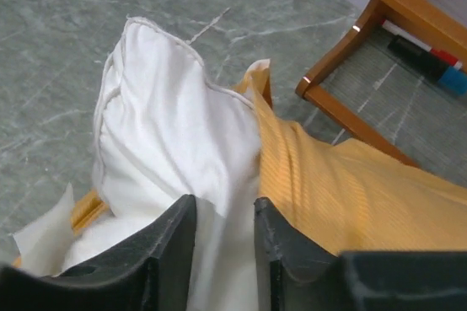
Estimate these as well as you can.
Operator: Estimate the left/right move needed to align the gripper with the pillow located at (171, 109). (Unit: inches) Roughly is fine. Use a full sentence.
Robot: Centering the tool tip on the pillow located at (171, 109) calls for a sideways translation of 1 inch to the left.
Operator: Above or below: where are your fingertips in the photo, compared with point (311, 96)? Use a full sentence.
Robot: The fingertips appear below point (311, 96) in the photo.
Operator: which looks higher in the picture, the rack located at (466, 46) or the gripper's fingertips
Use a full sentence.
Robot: In the picture, the rack located at (466, 46) appears higher than the gripper's fingertips.
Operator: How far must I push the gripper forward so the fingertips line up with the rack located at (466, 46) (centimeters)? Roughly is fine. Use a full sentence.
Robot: The fingertips would come level with the rack located at (466, 46) after a forward move of 17 centimeters.
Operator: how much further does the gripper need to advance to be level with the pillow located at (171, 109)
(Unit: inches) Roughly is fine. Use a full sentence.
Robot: Measured along the approach axis, the fingertips are short of the pillow located at (171, 109) by 2 inches.
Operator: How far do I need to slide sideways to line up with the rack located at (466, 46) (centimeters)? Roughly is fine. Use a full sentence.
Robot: The lateral shift required before the jaws line up with the rack located at (466, 46) is 19 centimeters to the right.
